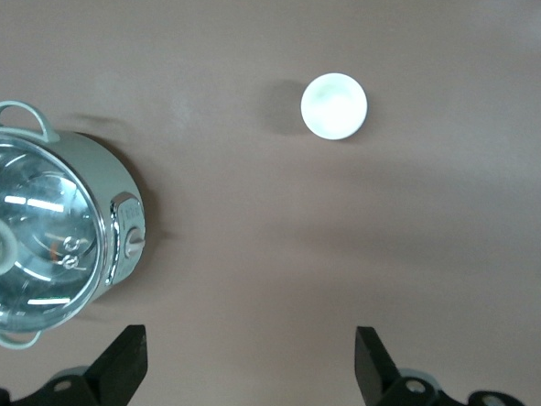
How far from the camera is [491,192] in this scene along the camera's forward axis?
51.8 centimetres

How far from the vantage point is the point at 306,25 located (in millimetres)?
487

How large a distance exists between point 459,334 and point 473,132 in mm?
318

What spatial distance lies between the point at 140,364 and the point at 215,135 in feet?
1.334

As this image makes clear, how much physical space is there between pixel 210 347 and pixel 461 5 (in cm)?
62.3

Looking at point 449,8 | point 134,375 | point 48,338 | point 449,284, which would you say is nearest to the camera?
point 134,375

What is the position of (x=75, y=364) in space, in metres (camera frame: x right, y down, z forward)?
(-0.330, 0.273, 0.591)

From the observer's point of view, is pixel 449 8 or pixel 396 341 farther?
pixel 396 341

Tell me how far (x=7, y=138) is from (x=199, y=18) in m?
0.282

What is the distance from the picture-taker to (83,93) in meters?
0.512

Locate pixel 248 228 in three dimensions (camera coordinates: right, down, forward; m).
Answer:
(-0.033, 0.039, 0.539)

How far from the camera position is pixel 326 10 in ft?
1.586

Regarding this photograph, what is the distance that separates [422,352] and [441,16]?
0.502 meters

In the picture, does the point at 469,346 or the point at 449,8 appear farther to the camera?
the point at 469,346

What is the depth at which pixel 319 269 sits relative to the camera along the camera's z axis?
0.547 meters

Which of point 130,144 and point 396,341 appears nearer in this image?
point 130,144

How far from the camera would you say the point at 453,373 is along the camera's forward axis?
22.45 inches

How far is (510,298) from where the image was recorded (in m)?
0.546

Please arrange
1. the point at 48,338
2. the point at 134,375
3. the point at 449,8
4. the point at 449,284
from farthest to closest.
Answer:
the point at 48,338, the point at 449,284, the point at 449,8, the point at 134,375

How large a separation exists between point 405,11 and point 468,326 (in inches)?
18.95

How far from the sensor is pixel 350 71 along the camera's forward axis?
49.6 centimetres

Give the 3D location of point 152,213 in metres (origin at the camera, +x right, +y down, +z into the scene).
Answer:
(-0.179, 0.017, 0.540)

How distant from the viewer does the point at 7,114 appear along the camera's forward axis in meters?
0.516
